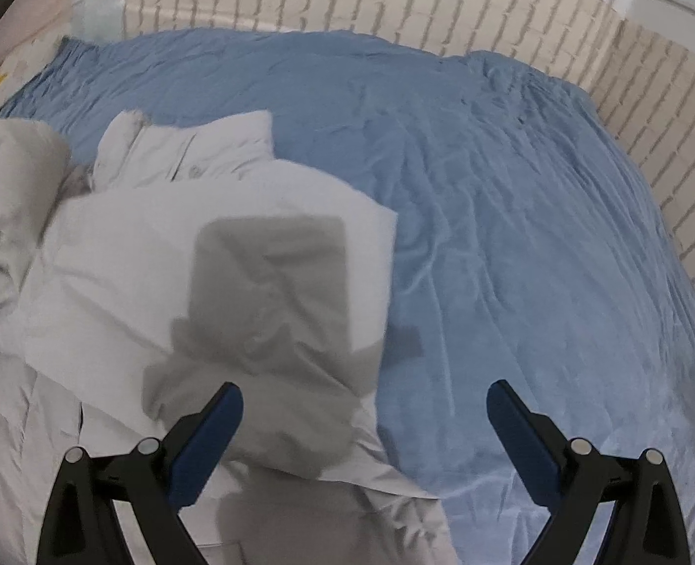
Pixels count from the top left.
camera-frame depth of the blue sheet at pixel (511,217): 33 cm.
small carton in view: No.
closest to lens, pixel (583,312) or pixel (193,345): Pixel (193,345).
